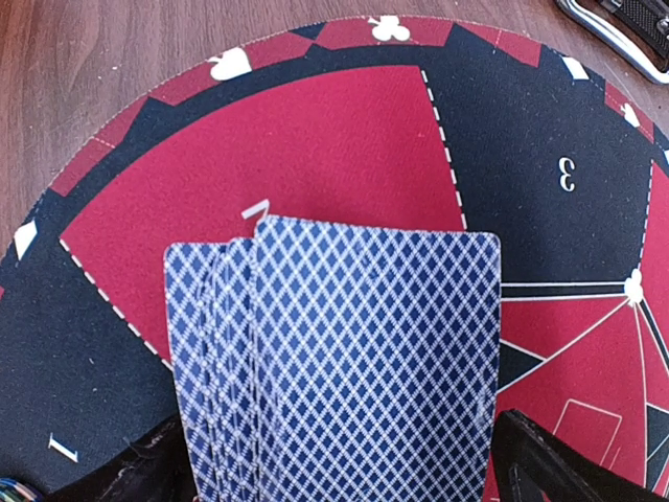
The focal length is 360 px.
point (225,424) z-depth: 6.8cm
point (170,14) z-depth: 10.6cm
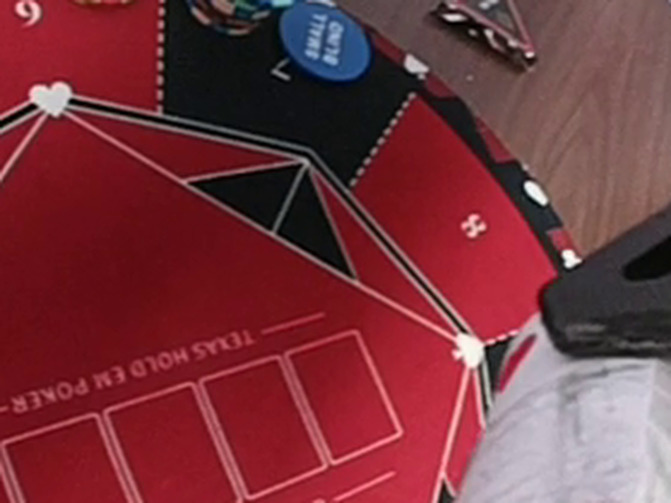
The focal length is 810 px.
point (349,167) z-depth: 35.8cm
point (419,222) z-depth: 36.5cm
